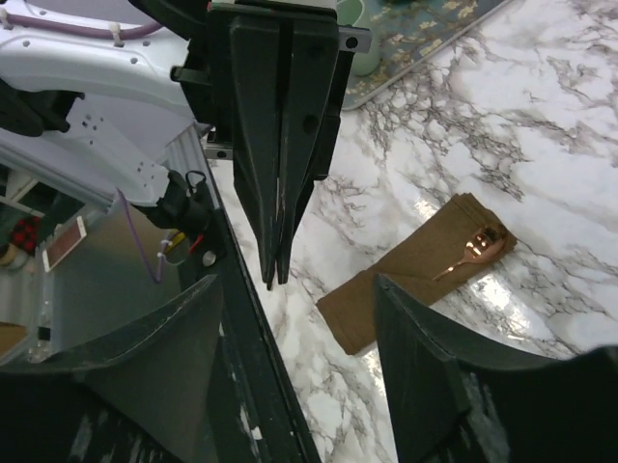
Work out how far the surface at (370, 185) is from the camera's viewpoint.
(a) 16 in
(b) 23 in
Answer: b
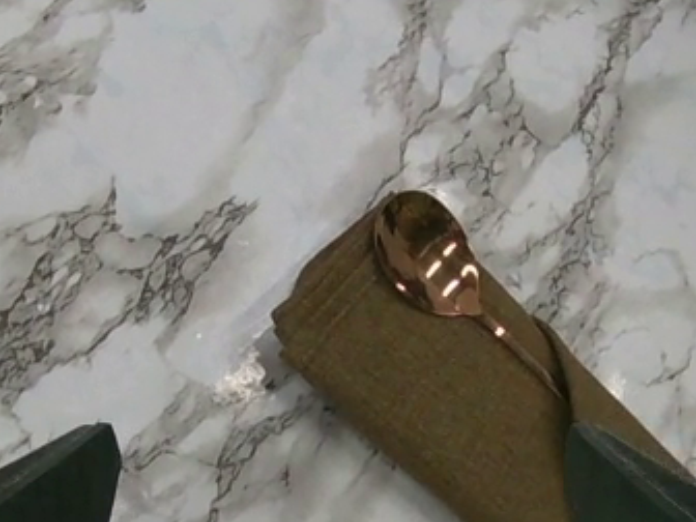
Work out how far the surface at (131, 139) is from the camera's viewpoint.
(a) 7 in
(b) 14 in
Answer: b
